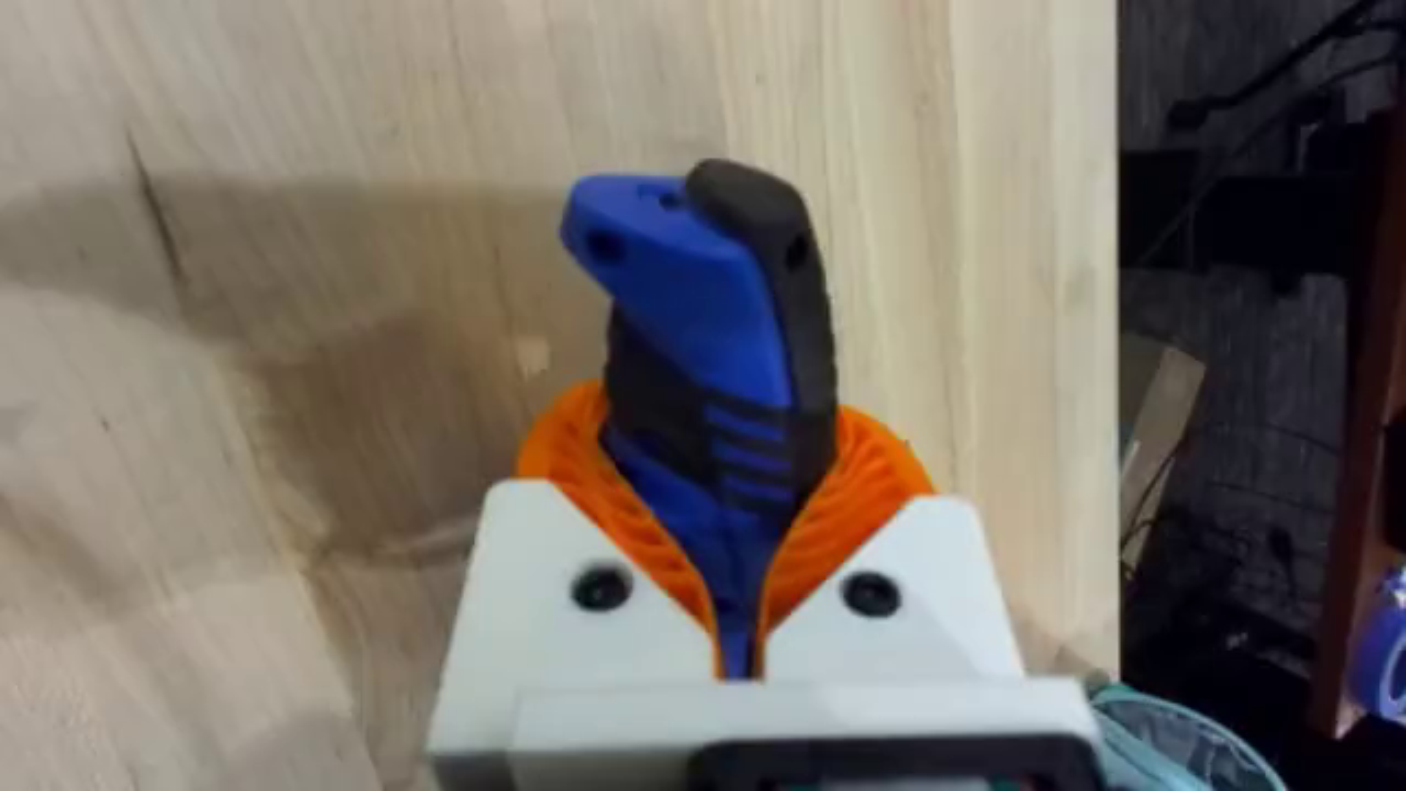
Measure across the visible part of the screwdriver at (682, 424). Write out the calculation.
Actual size ~ 5.1 cm
Edge pixels: (599, 440), (835, 395)
Apparent size = sqrt((835 - 599)**2 + (440 - 395)**2) = 240 px
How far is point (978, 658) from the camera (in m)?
0.128
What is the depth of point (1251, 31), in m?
1.725
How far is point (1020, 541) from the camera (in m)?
0.337
